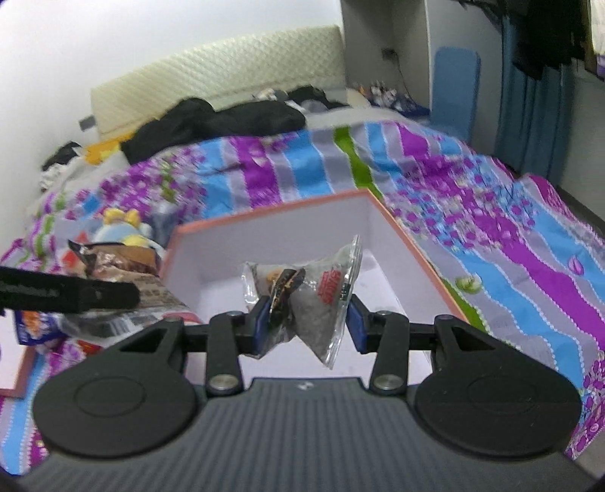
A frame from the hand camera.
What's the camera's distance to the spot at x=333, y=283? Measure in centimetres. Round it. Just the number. 13
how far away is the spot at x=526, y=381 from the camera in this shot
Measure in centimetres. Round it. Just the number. 4
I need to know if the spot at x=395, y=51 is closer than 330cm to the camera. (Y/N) Y.
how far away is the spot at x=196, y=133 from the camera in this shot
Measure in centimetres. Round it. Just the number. 79
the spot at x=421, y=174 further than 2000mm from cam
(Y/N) N.
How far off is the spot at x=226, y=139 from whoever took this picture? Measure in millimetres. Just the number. 675
